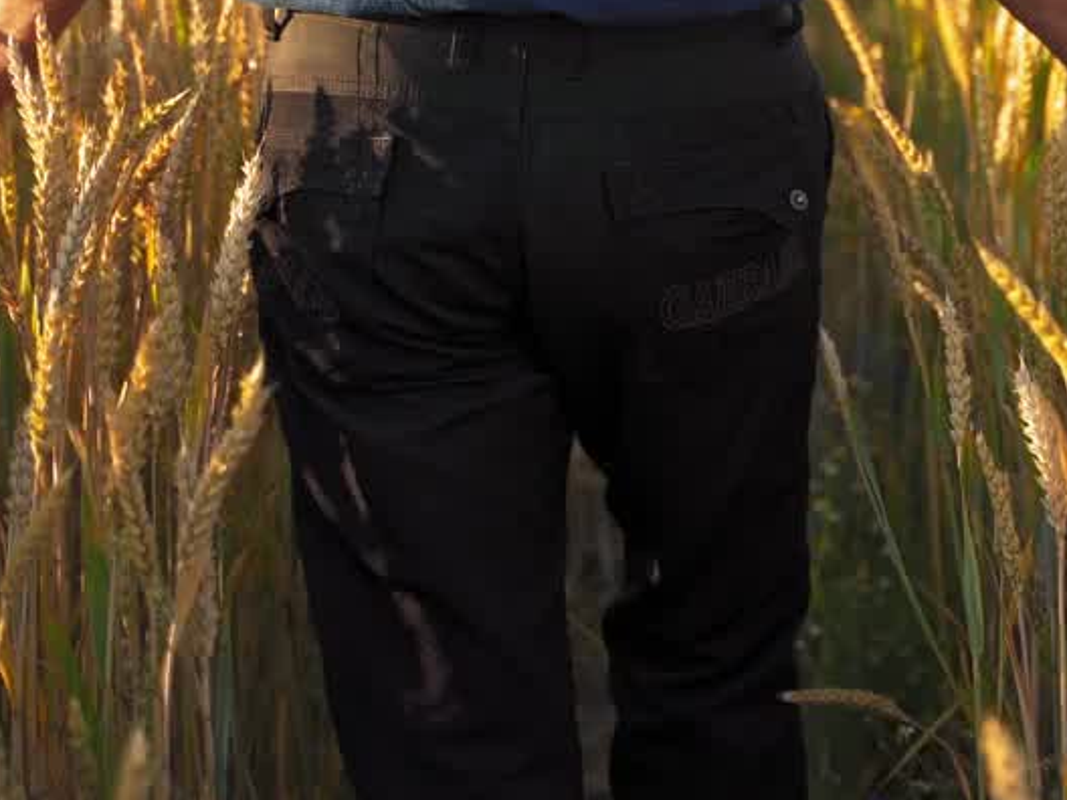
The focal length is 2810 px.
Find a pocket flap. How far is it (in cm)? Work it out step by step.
Pixel: (716, 182)
Endpoints: (607, 188), (803, 176)
Span in pixels = √((803 − 607)² + (188 − 176)²) = 196 px
Real span ≈ 13.5 cm
Distance from the camera = focal length × real span ÷ span in pixels = 2810 × 13.5 ÷ 196 = 193.5 cm
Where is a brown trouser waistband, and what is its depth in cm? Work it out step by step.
Pixel: (540, 55)
Endpoints: (271, 55), (803, 61)
Span in pixels = √((803 − 271)² + (61 − 55)²) = 532 px
Real span ≈ 35.9 cm
Distance from the camera = focal length × real span ÷ span in pixels = 2810 × 35.9 ÷ 532 = 189.6 cm
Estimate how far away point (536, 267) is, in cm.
189.3
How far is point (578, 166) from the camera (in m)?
1.884
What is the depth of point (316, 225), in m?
1.932
